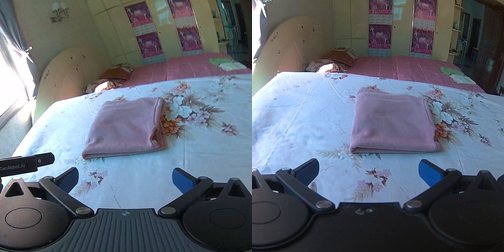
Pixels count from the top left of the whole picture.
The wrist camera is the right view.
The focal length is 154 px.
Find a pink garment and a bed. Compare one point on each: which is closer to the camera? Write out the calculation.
Pink garment: pixel (392, 124), depth ≈ 43.2 cm
Bed: pixel (295, 116), depth ≈ 48.8 cm
Compare the depths: 43.2 < 48.8
Answer: pink garment
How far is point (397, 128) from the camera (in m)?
0.424
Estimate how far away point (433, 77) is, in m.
1.453
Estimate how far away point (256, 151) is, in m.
0.355
